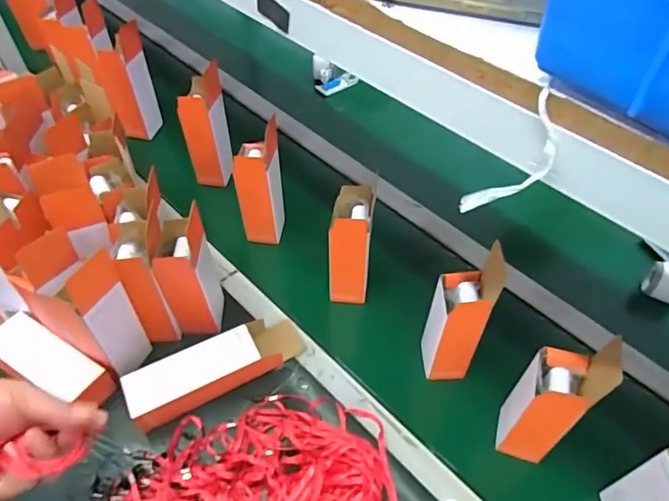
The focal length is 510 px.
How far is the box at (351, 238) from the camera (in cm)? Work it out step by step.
Edge pixels: (355, 185), (344, 304)
Real span ≈ 18.5 cm
Apparent span = √((355 - 344)² + (304 - 185)²) = 120 px
Depth = focal length × real span / apparent span = 510 × 18.5 / 120 = 78.6 cm
